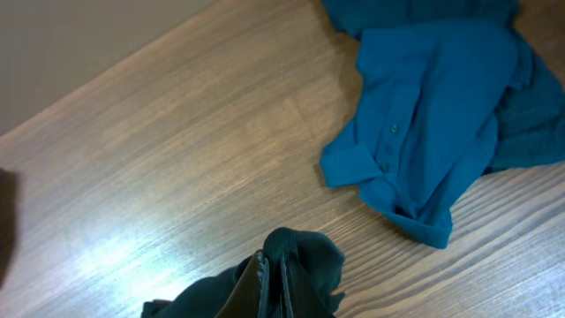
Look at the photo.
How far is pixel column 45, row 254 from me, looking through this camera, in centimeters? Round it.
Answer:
52
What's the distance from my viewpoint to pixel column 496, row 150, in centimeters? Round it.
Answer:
38
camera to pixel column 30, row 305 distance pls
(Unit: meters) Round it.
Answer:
0.49
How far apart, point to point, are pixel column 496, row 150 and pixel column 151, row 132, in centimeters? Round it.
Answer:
56
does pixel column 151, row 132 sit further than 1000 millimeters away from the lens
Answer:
no
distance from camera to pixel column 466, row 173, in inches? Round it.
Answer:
14
